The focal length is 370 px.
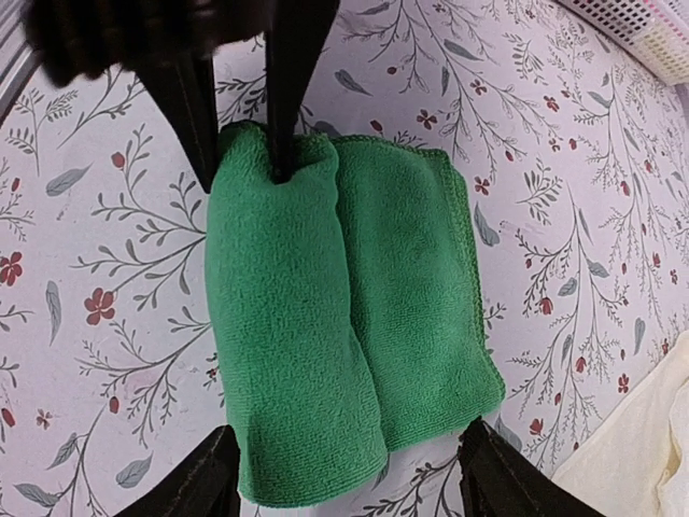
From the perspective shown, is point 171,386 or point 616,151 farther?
point 616,151

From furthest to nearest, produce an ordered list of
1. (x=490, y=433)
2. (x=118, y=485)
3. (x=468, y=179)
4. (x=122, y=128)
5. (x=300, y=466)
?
1. (x=468, y=179)
2. (x=122, y=128)
3. (x=118, y=485)
4. (x=300, y=466)
5. (x=490, y=433)

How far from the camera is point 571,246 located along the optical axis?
0.746 ft

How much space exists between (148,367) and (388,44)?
24.8 cm

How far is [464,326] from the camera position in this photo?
181 millimetres

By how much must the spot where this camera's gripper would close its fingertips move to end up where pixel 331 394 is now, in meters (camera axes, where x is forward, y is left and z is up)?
(0.022, 0.006, 0.007)

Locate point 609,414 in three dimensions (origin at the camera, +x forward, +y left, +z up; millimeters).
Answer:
(208, -197, -118)

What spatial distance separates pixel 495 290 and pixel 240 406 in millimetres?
157

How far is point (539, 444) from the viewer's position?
7.45 inches

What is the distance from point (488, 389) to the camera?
17.6 cm

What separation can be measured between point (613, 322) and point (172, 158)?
315mm

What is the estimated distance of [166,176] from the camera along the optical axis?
0.564 ft

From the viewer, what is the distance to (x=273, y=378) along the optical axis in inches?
4.34

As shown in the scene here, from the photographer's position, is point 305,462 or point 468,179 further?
point 468,179

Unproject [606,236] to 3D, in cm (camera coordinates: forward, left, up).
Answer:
(24.1, -20.7, 1.6)

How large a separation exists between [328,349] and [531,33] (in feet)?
1.139

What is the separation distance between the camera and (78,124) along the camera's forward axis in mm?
164

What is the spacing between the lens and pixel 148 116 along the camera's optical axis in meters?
0.176

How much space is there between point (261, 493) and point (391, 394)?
8.1 cm

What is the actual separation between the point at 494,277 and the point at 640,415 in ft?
0.630

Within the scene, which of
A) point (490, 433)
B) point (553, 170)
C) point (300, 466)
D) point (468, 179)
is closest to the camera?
point (490, 433)

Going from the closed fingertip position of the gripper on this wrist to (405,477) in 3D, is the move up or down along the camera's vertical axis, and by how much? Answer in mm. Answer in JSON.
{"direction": "down", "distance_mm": 64}

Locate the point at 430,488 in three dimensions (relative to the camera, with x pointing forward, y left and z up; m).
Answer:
(0.168, -0.045, -0.126)

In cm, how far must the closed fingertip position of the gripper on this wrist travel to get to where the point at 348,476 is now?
2.5

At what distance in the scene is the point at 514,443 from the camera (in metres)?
0.185

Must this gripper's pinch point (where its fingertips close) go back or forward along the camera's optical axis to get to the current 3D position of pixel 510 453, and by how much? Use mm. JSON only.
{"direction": "back", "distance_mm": 23}

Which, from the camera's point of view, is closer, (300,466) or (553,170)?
(300,466)
